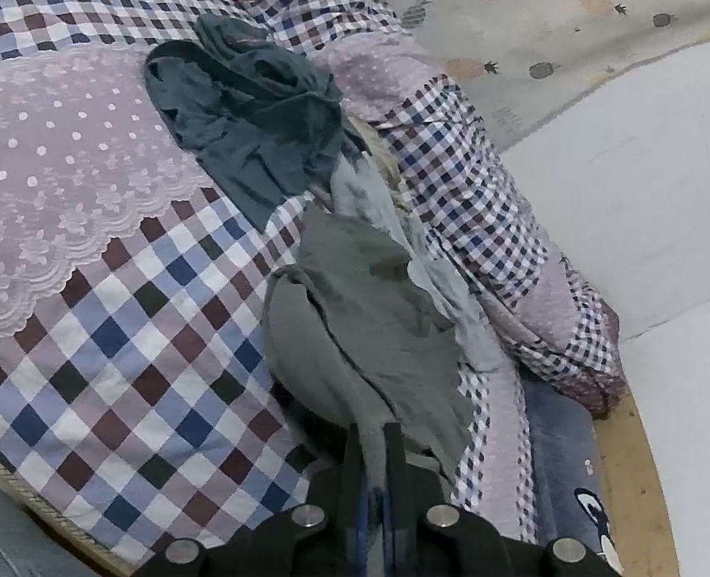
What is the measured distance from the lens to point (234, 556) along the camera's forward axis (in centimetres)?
6.5

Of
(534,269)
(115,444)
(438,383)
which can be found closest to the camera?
(115,444)

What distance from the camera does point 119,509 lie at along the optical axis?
0.240 metres

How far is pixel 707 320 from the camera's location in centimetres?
134.4

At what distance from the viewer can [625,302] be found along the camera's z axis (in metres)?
1.530

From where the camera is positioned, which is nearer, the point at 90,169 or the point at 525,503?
the point at 90,169

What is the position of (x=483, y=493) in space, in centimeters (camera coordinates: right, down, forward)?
(25.2, 39.8, 69.8)

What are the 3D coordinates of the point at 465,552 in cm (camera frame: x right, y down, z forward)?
(2.0, 4.8, 6.1)

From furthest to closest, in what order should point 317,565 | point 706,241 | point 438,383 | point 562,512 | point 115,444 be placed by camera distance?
point 706,241 > point 562,512 > point 438,383 > point 115,444 > point 317,565

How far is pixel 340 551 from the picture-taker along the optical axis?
0.219 feet

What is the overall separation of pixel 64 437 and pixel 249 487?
16.1 cm

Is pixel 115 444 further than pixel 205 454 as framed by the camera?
No

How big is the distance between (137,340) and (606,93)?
1.585 meters

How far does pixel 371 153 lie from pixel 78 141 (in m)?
0.510

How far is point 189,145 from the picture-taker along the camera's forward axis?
0.403m

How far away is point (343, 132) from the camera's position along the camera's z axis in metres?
0.631

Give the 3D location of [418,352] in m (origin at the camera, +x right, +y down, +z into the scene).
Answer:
(0.106, 0.105, 0.667)

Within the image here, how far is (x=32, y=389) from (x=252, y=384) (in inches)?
7.65

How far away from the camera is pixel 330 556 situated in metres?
0.066

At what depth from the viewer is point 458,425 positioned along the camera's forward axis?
633 mm

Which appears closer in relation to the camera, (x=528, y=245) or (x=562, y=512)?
(x=562, y=512)

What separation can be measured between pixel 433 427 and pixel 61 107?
61.9cm

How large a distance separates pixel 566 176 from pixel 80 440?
1596 mm
